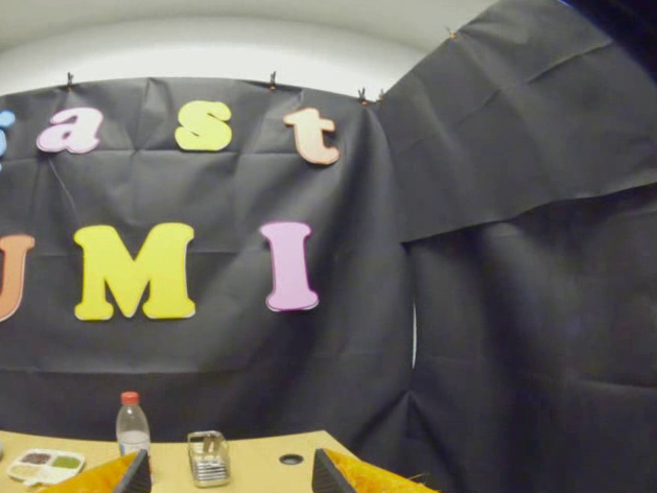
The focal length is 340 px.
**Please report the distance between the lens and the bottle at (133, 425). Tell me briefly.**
The camera is 42.3 centimeters from the bottle at (133, 425).

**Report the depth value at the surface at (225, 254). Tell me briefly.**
About 96.5 centimeters.

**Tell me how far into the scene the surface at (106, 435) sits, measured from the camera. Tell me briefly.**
About 64.4 centimeters from the camera.

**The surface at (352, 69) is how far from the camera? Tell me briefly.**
Maybe 138.8 centimeters.

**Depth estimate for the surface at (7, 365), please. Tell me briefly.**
Roughly 56.0 centimeters.

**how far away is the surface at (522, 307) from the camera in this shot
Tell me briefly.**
It's about 74.3 centimeters away.

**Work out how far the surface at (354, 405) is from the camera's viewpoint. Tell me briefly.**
Around 97.6 centimeters.

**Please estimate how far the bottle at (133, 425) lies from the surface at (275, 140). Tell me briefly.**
Around 107.4 centimeters.

